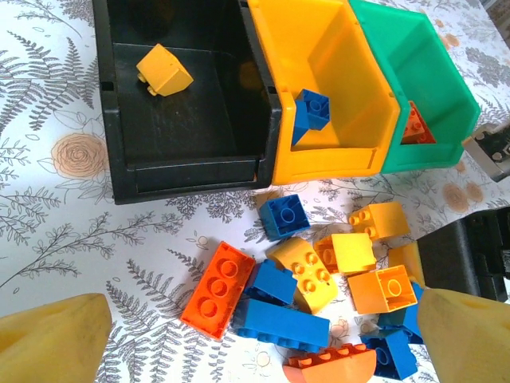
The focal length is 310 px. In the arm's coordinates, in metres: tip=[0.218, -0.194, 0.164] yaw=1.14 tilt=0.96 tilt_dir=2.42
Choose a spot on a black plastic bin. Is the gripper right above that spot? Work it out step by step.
Black plastic bin: at (205, 137)
Spot straight below the gripper: (186, 326)
Gap right in the picture ≈ 0.004 m
Gap up in the picture ≈ 0.160 m
Picture right, in the arm's axes = (cos(yaw), sin(yaw)) = (cos(1.14), sin(1.14)) = (0.418, 0.909)
Picture up, in the arm's axes = (-sin(yaw), cos(yaw)) = (-0.909, 0.418)
Move = gap right · picture right + gap up · picture up = 0.004 · (0.418, 0.909) + 0.160 · (-0.909, 0.418) = (-0.144, 0.071) m
New position = tip + move = (0.218, -0.194) + (-0.144, 0.071) = (0.074, -0.123) m
Length of the move = √((-0.144)² + 0.071²) = 0.161 m
Lined up (within 0.02 m)? 0.161 ≥ 0.02, so no
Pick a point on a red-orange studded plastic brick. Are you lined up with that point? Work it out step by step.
Red-orange studded plastic brick: at (208, 311)
Spot straight below the gripper: (186, 326)
Gap right in the picture ≈ 0.015 m
Gap up in the picture ≈ 0.010 m
Picture right, in the arm's axes = (cos(yaw), sin(yaw)) = (cos(1.14), sin(1.14)) = (0.418, 0.909)
Picture up, in the arm's axes = (-sin(yaw), cos(yaw)) = (-0.909, 0.418)
Move = gap right · picture right + gap up · picture up = 0.015 · (0.418, 0.909) + 0.010 · (-0.909, 0.418) = (-0.003, 0.018) m
New position = tip + move = (0.218, -0.194) + (-0.003, 0.018) = (0.215, -0.176) m
Length of the move = √((-0.003)² + 0.018²) = 0.018 m
Lined up (within 0.02 m)? 0.018 < 0.02, so yes
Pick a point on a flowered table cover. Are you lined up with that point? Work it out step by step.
Flowered table cover: at (69, 243)
Spot straight below the gripper: (186, 326)
Gap right in the picture ≈ -0.084 m
Gap up in the picture ≈ 0.054 m
Picture right, in the arm's axes = (cos(yaw), sin(yaw)) = (cos(1.14), sin(1.14)) = (0.418, 0.909)
Picture up, in the arm's axes = (-sin(yaw), cos(yaw)) = (-0.909, 0.418)
Move = gap right · picture right + gap up · picture up = -0.084 · (0.418, 0.909) + 0.054 · (-0.909, 0.418) = (-0.084, -0.054) m
New position = tip + move = (0.218, -0.194) + (-0.084, -0.054) = (0.134, -0.248) m
Length of the move = √((-0.084)² + (-0.054)²) = 0.100 m
Lined up (within 0.02 m)? 0.100 ≥ 0.02, so no
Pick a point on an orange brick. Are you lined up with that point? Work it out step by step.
Orange brick: at (349, 363)
Spot straight below the gripper: (186, 326)
Gap right in the picture ≈ 0.114 m
Gap up in the picture ≈ -0.025 m
Picture right, in the arm's axes = (cos(yaw), sin(yaw)) = (cos(1.14), sin(1.14)) = (0.418, 0.909)
Picture up, in the arm's axes = (-sin(yaw), cos(yaw)) = (-0.909, 0.418)
Move = gap right · picture right + gap up · picture up = 0.114 · (0.418, 0.909) + (-0.025) · (-0.909, 0.418) = (0.070, 0.093) m
New position = tip + move = (0.218, -0.194) + (0.070, 0.093) = (0.288, -0.101) m
Length of the move = √(0.070² + 0.093²) = 0.116 m
Lined up (within 0.02 m)? 0.116 ≥ 0.02, so no
